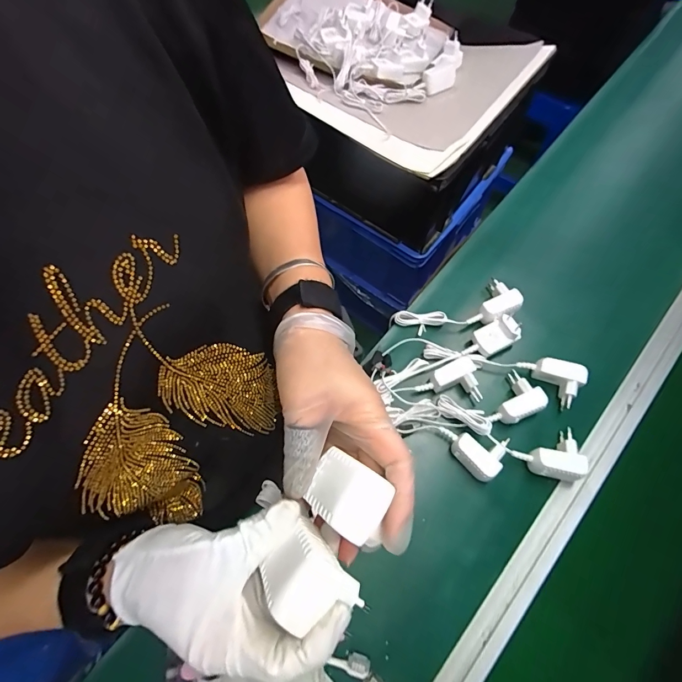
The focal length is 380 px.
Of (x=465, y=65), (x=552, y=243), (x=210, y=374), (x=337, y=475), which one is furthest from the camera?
(x=465, y=65)

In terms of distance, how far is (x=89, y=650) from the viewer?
24.16 inches

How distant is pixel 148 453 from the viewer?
0.825ft

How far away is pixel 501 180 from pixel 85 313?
1755 millimetres

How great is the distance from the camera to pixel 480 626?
43.7 centimetres

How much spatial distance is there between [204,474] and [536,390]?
41.3cm

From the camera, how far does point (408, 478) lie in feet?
0.74

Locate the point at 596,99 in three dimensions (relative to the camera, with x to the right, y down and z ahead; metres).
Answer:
(0.524, -0.496, 0.782)

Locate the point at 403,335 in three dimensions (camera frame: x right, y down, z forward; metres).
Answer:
(0.096, -0.009, 0.593)

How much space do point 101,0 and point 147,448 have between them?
227 millimetres

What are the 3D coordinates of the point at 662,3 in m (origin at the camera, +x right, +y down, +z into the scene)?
(0.977, -1.026, 1.160)

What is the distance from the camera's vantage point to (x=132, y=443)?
0.23 meters

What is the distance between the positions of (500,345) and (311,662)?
1.501 feet

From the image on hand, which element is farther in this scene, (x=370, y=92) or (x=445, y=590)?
(x=370, y=92)

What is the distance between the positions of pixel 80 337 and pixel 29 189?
65 mm

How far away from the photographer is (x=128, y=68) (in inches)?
6.38

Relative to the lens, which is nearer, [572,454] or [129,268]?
[129,268]

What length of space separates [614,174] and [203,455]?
862 millimetres

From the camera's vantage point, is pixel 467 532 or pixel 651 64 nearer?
pixel 467 532

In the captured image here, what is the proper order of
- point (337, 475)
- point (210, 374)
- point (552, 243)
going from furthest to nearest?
point (552, 243)
point (210, 374)
point (337, 475)

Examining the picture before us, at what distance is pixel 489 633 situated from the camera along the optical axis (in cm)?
44.0

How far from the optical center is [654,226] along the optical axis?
0.66 metres

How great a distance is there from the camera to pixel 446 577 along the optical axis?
0.46m
